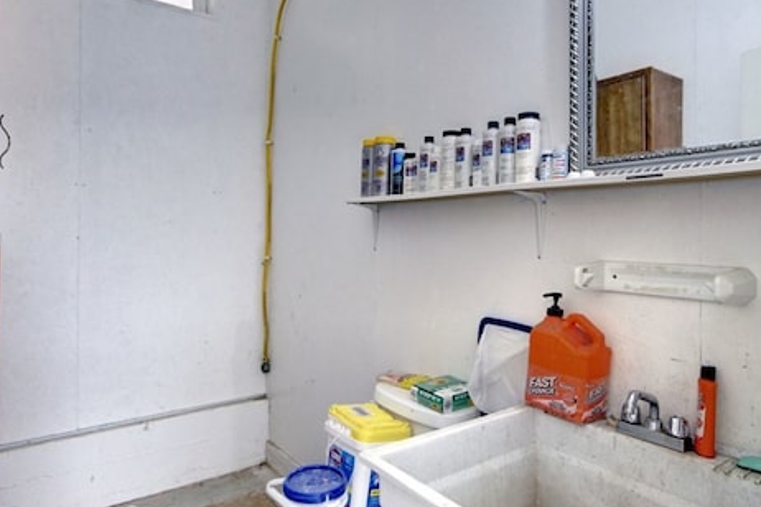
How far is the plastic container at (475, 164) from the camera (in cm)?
150.4
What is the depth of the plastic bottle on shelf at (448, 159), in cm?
157.6
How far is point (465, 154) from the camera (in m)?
1.535
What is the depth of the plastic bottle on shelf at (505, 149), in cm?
143.0
